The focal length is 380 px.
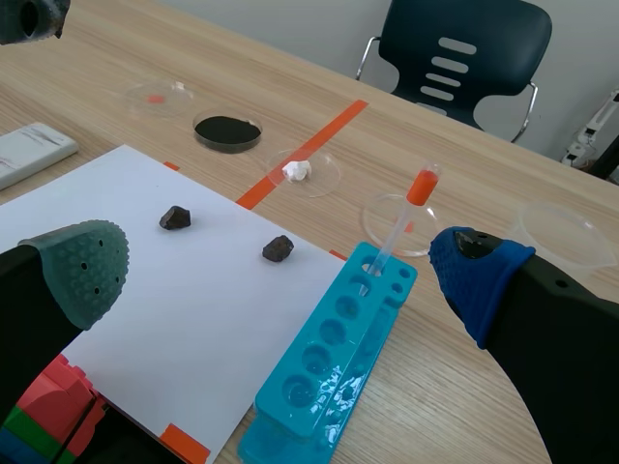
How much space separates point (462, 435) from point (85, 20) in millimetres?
817

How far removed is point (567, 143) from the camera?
171.6 centimetres

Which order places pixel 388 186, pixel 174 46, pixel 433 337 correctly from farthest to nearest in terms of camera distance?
pixel 174 46
pixel 388 186
pixel 433 337

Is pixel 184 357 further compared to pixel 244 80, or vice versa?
pixel 244 80

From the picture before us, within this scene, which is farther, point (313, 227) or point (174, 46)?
point (174, 46)

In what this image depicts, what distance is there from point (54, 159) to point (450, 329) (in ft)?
1.424

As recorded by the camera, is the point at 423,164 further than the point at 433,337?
Yes

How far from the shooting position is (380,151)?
0.521m

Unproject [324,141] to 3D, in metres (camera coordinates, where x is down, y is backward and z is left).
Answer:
(-0.120, -0.516, -0.012)

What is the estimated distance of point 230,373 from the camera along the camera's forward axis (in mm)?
281

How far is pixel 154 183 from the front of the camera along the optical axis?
0.406 metres

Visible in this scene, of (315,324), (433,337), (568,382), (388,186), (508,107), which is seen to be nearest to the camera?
(568,382)

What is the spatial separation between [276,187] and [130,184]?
0.156 metres

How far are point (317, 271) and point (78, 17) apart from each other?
65.2 cm

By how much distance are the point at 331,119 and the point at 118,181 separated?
0.992 ft

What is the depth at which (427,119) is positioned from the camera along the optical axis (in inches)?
23.92

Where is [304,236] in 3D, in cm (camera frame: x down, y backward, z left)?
(0.6, -39.0, 1.2)

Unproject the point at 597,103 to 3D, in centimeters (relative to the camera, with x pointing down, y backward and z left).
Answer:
(-52.6, -155.2, -117.1)

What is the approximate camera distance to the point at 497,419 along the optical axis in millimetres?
292

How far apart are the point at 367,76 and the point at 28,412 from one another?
179.9 centimetres

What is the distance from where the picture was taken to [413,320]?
0.342m

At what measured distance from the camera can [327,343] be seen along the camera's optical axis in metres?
0.238

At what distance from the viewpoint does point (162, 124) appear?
0.482 metres
